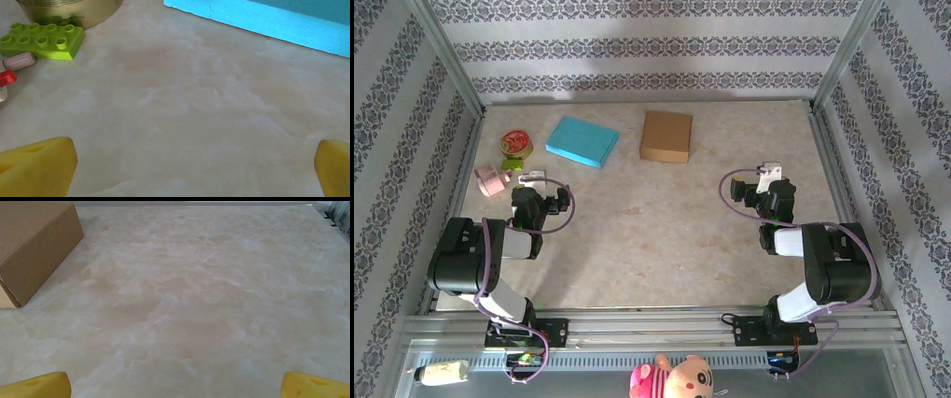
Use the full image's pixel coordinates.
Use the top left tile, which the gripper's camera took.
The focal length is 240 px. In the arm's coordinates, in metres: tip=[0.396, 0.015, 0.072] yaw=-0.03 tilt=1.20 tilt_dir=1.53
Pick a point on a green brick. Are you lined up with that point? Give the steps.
Green brick: at (41, 40)
Spot straight below the gripper: (191, 193)
Offset right in the picture ≈ -0.128 m
Offset up in the picture ≈ 0.112 m
Picture right, in the arm's axes = (cos(yaw), sin(yaw)) = (cos(-0.03), sin(-0.03)) = (1.000, -0.030)
Picture up, in the arm's axes = (-sin(yaw), cos(yaw)) = (0.030, 1.000)
Move = offset right × picture right + offset up × picture up = -0.128 × (1.000, -0.030) + 0.112 × (0.030, 1.000) = (-0.125, 0.116) m
Target = tip + move = (0.396, 0.015) + (-0.125, 0.116) = (0.271, 0.131) m
Length of the move = √((-0.125)² + 0.116²) = 0.171 m
Lined up (within 0.02 m)? 0.171 ≥ 0.02, so no
